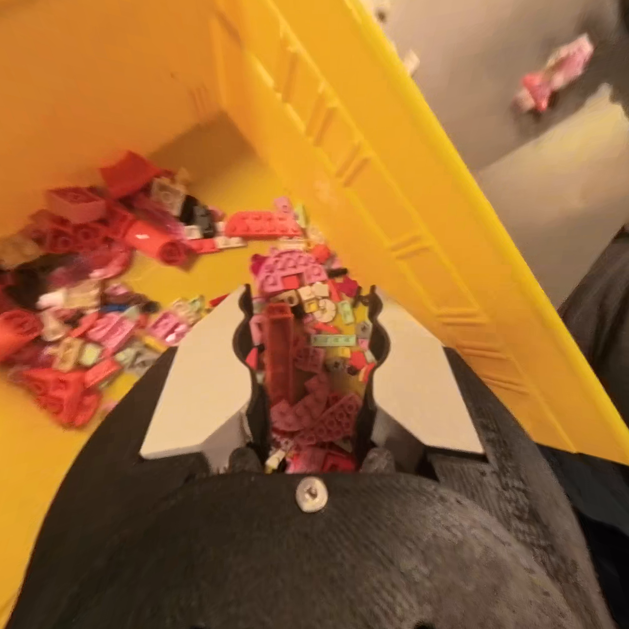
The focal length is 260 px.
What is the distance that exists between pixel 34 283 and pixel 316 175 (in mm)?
158

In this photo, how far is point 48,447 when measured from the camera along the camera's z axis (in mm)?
126

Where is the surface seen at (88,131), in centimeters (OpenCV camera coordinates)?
(-10.4, -8.4, 12.1)

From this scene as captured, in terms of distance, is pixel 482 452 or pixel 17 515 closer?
pixel 482 452

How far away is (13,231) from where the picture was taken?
13.5cm

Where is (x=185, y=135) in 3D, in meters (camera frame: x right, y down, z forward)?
(-0.078, -0.108, 0.160)

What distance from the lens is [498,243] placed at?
9.8cm

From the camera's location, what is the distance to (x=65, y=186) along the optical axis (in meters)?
0.134

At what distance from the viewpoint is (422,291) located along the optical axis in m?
0.146

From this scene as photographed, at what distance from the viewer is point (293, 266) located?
0.560 feet

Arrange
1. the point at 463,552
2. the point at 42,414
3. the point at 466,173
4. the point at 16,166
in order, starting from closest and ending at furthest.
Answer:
the point at 463,552 < the point at 466,173 < the point at 16,166 < the point at 42,414

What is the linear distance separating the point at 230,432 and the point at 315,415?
114 mm

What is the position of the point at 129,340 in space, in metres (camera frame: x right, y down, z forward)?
(-0.106, 0.015, 0.150)

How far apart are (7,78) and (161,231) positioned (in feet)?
0.222

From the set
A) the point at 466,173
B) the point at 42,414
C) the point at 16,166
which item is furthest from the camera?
the point at 42,414

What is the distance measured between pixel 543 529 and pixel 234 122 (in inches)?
8.69

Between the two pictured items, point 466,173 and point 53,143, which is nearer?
point 466,173

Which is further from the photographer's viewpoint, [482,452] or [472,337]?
[472,337]

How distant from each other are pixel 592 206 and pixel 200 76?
35.2 cm

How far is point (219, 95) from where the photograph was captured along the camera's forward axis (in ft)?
0.509

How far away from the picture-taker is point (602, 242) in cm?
26.1

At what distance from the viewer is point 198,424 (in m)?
0.067

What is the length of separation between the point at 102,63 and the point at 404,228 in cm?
14.2
